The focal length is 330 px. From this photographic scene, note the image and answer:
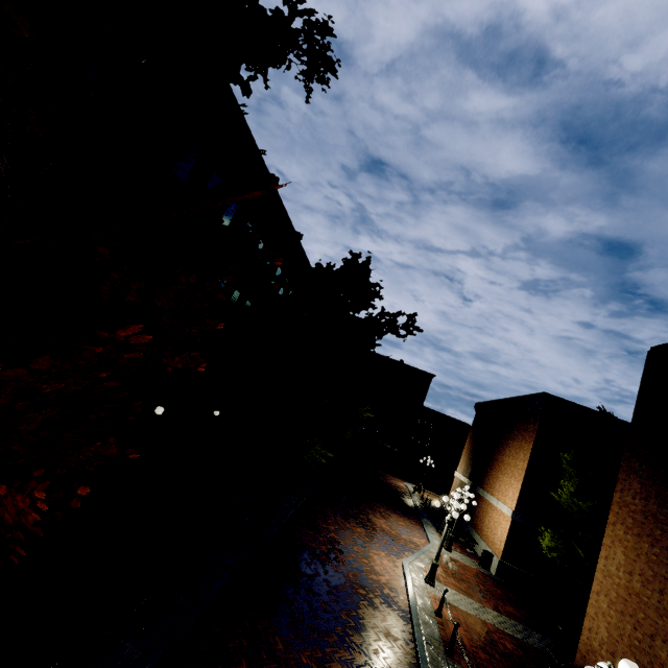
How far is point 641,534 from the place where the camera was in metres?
10.4

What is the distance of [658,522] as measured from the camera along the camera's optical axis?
999 centimetres

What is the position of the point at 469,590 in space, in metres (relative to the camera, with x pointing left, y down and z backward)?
(-5.95, 11.29, -14.71)

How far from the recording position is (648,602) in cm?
938

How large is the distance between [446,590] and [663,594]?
19.4 feet

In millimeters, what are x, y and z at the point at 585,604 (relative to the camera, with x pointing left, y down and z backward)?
(-11115, 11993, -14789)

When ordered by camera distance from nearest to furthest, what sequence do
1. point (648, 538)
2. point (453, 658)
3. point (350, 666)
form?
point (350, 666)
point (453, 658)
point (648, 538)

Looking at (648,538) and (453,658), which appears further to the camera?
(648,538)

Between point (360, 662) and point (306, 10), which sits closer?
point (306, 10)

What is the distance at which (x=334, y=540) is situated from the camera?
14375 mm

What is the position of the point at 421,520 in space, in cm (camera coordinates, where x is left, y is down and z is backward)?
(-609, 1301, -2333)

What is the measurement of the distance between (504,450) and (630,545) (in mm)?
12586

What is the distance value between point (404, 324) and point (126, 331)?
35.7 ft

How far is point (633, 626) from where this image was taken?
9.57 metres

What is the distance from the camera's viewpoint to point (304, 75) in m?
5.53

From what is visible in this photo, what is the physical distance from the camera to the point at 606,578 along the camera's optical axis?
11039mm

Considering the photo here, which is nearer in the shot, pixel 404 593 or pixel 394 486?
pixel 404 593

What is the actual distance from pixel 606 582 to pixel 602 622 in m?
1.14

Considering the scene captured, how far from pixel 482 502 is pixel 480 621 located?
12.2 metres

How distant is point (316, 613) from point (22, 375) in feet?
33.0

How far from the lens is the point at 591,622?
433 inches

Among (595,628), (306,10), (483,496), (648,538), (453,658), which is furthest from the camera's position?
(483,496)

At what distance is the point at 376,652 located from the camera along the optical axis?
8.58 meters
